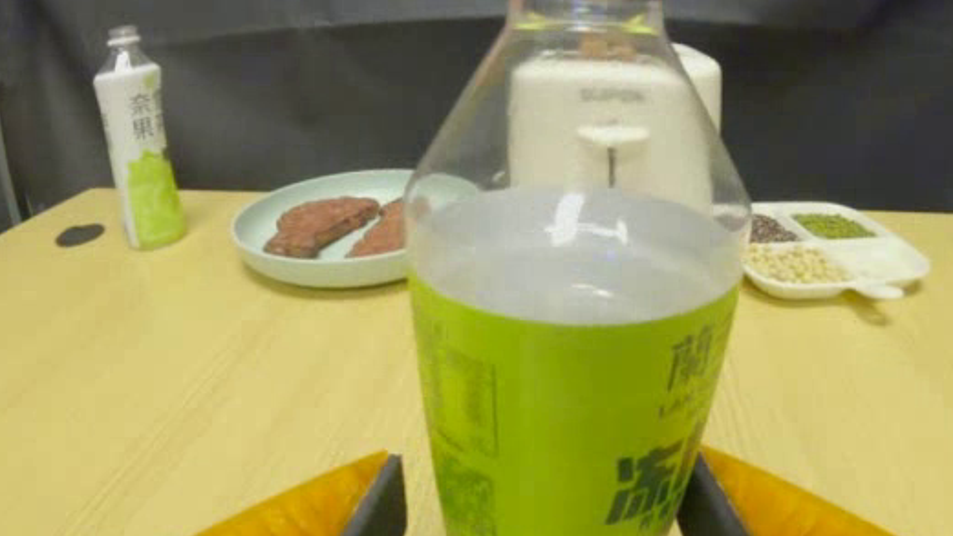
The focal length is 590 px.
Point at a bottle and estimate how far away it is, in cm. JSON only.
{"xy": [578, 211], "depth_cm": 8.9}
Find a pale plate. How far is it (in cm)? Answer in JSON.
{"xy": [326, 269], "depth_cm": 36.1}
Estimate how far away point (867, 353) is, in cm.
30.9
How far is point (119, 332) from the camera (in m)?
0.31
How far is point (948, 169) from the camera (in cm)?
58.5
